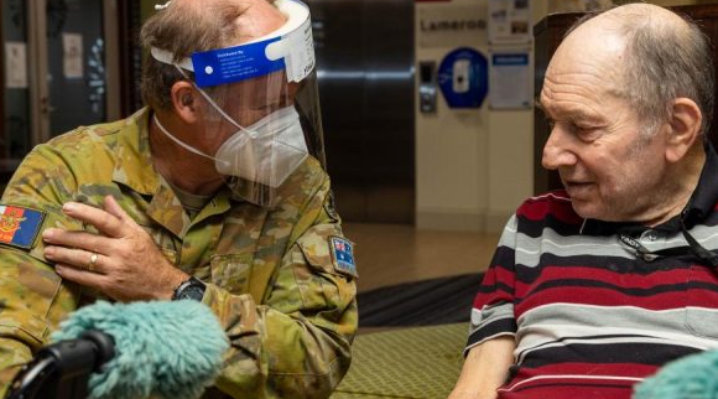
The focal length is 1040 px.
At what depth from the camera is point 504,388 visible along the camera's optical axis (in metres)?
1.72

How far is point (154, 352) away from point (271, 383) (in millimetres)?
689

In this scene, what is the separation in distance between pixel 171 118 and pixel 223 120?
4.5 inches

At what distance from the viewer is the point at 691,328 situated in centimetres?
159

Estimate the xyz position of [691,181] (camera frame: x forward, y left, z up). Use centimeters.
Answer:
(173, -56, 3)

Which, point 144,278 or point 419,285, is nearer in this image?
point 144,278

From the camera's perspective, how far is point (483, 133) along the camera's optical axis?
9.12 metres

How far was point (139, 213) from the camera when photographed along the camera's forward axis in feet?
5.80

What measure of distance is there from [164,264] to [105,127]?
0.39 m

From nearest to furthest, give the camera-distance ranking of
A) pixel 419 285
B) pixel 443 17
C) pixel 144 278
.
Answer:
pixel 144 278 → pixel 419 285 → pixel 443 17

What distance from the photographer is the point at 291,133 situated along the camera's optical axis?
176 cm

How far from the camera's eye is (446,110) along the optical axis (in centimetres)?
917

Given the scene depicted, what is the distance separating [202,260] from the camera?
1801mm

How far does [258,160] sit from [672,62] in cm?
69

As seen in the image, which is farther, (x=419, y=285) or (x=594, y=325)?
(x=419, y=285)

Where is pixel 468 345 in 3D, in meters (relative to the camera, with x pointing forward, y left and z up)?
(1.84, -0.19, -0.26)

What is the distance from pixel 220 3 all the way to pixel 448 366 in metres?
1.88

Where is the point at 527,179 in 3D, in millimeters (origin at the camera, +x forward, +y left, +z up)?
(8881, -1451, 175)

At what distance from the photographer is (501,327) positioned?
1.78 m

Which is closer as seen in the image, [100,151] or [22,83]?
[100,151]

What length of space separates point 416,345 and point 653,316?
206cm

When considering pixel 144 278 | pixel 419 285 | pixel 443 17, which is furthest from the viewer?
pixel 443 17

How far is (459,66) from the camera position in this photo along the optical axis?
8.97 meters
